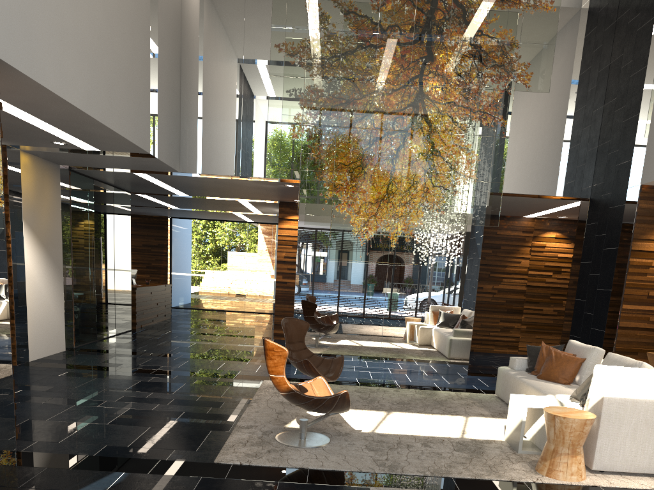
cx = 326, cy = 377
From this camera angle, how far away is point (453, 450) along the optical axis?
16.1ft

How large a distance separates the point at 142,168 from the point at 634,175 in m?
6.69

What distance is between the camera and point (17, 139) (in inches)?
255

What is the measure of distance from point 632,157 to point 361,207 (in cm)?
354

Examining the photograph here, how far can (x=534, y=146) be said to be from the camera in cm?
809

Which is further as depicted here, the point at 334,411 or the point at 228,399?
the point at 228,399

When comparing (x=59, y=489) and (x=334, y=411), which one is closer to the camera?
(x=59, y=489)

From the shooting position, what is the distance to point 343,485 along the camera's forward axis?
3.99 metres

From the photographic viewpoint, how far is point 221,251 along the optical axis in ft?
56.8

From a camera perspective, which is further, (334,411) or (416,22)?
(416,22)

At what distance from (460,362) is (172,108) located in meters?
5.61

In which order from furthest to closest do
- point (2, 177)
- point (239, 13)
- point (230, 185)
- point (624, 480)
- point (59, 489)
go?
point (230, 185), point (239, 13), point (624, 480), point (2, 177), point (59, 489)

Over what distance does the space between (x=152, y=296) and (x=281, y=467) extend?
32.0ft

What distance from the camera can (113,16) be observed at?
5.54 metres

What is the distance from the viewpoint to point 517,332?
11.6 meters

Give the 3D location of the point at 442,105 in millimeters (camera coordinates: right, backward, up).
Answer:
(1495, -7140, 3525)

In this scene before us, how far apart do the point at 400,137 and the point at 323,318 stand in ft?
9.21

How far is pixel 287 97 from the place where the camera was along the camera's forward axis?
7.14 m

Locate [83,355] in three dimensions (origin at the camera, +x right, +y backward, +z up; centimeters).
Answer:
(-372, -842, 33)

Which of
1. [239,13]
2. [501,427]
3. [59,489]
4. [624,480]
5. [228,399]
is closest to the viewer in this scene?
[59,489]

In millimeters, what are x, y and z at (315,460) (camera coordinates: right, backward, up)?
(-95, -4425, -674)

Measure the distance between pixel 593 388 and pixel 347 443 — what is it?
2.12m

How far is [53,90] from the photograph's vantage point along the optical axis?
448 cm
